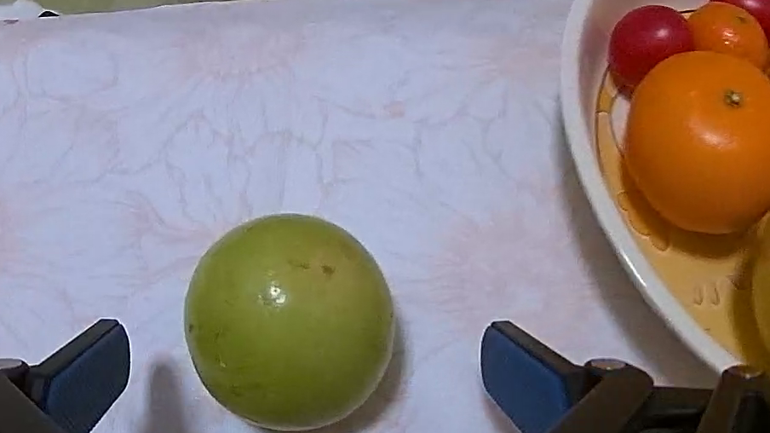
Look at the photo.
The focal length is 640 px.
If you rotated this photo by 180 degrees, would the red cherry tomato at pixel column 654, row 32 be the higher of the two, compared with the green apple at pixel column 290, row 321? no
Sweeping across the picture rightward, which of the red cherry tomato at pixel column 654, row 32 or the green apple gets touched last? the red cherry tomato
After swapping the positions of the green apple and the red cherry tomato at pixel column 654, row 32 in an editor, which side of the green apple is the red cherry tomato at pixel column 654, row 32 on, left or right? left
